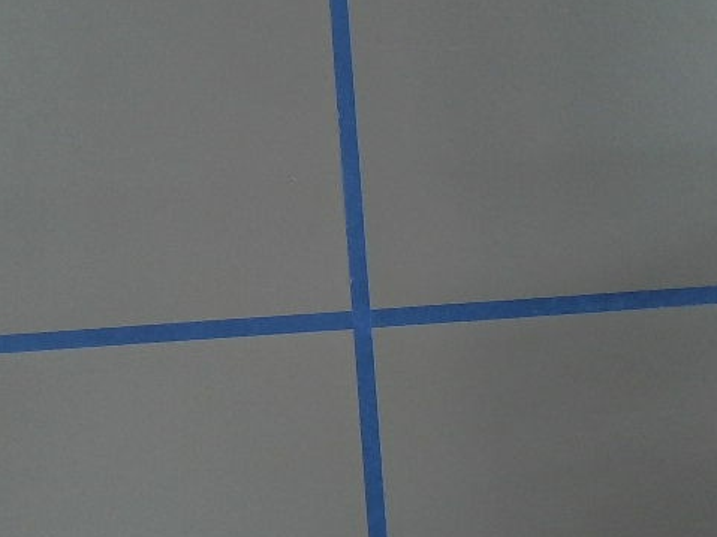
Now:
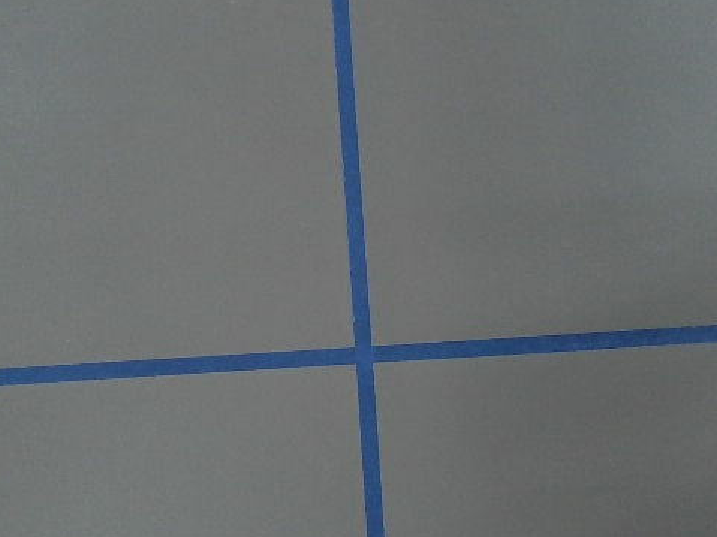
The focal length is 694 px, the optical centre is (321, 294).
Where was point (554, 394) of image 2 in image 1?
[565, 359]
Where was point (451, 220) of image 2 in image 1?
[454, 175]
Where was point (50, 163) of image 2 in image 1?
[26, 118]
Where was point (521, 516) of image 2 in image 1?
[530, 489]
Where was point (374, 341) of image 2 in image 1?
[373, 305]
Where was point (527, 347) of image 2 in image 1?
[536, 310]
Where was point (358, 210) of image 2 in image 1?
[355, 165]
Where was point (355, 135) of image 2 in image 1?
[351, 85]
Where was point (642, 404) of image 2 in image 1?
[659, 369]
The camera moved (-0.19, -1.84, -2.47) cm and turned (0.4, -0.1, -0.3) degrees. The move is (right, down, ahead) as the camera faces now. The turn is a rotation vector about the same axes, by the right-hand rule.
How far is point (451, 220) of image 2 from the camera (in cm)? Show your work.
Match in image 1: (454, 175)
Lens distortion: small
With the camera's turn undone = (454, 175) rotated by (-0.4, 0.1, 0.3) degrees = (456, 181)
Parallax in y = 181 - 220 = -39 px
Pixels from centre = 181 - 294 = -113 px
Depth = (focal length * move down - pixels from centre * move ahead) / parallax = (694 * (-1.84) - (-113) * (-2.47)) / (-39) = (-1276.96 - 279.11) / (-39) = -1556.07 / (-39) = 39.9 cm
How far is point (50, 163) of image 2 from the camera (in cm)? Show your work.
Match in image 1: (26, 118)
Lens distortion: small
With the camera's turn undone = (26, 118) rotated by (-0.4, 0.1, 0.3) degrees = (29, 122)
Parallax in y = 122 - 163 = -41 px
Pixels from centre = 122 - 294 = -172 px
Depth = (focal length * move down - pixels from centre * move ahead) / parallax = (694 * (-1.84) - (-172) * (-2.47)) / (-41) = (-1276.96 - 424.84) / (-41) = -1701.8 / (-41) = 41.5 cm
